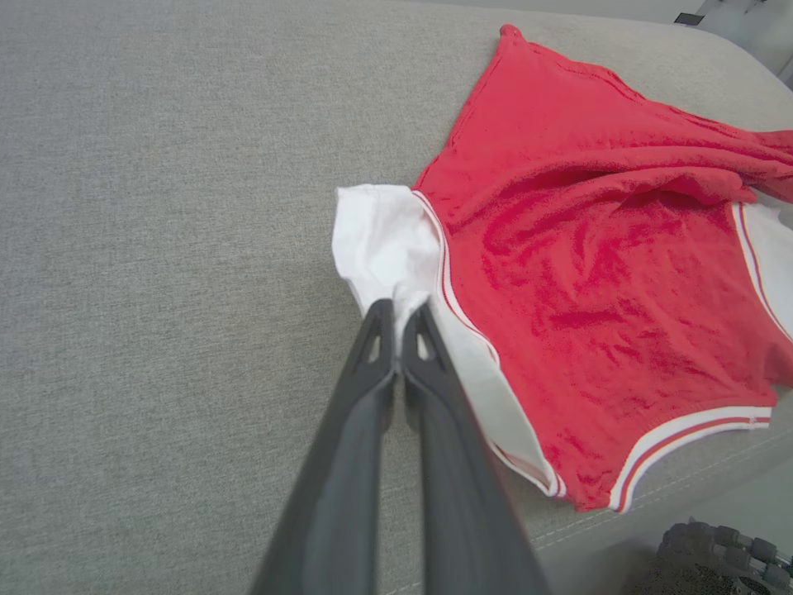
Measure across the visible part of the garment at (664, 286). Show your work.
Real size ≈ 30.7 cm
Endpoints: (471, 92), (775, 399)
Size in the image = sqrt((775 - 471)^2 + (399 - 92)^2) = 432 px
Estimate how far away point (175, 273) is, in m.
0.22
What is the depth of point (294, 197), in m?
0.25
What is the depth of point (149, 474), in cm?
18.0
